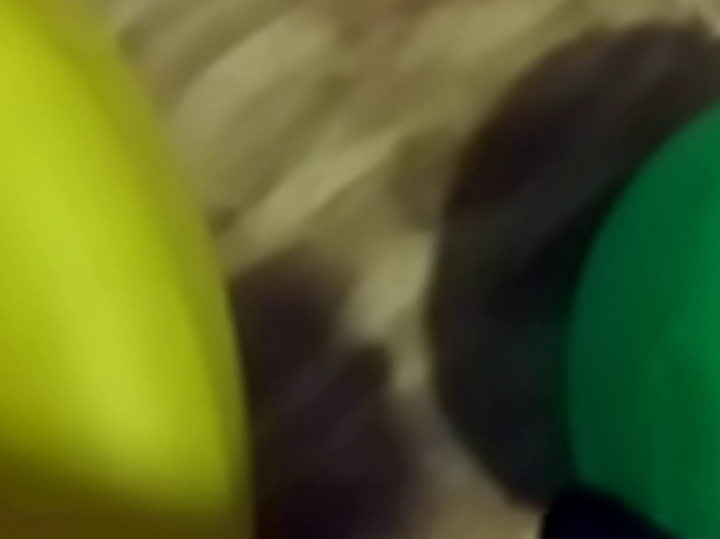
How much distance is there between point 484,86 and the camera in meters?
0.175

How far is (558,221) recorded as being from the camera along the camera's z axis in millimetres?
184

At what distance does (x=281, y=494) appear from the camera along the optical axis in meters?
0.179

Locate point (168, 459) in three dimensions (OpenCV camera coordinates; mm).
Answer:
(-19, 19, 136)

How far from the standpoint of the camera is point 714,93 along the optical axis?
0.187 meters

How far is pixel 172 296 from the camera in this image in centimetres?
13.5

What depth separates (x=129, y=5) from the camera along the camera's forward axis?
15.6 cm

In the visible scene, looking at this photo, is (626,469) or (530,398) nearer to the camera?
(626,469)

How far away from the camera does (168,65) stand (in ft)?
0.523

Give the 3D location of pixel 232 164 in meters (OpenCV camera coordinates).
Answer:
(-0.015, -0.013, 0.165)

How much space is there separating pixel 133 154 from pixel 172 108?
2.8 cm

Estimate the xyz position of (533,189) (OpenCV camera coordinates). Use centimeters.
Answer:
(2.3, -1.0, 18.1)

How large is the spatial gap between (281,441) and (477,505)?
0.032 m

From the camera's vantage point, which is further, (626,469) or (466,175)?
(466,175)

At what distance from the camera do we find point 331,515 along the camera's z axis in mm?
183

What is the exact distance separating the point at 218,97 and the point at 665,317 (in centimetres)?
5.8

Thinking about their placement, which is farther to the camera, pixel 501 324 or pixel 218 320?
pixel 501 324

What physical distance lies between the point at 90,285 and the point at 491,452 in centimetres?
7.7

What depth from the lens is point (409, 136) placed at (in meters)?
0.173

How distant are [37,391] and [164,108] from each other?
4.4 cm
